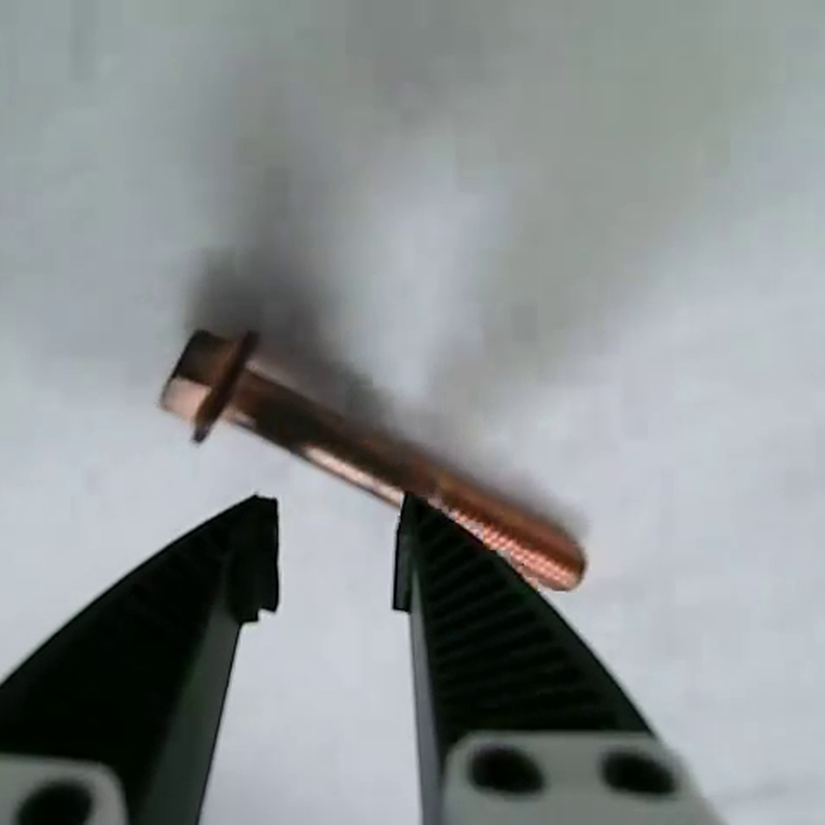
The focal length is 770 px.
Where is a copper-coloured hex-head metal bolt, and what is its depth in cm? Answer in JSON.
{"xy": [212, 385], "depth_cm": 13.2}
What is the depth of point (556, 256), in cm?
11.5
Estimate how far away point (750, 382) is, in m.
0.118
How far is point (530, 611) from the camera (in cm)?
10.2
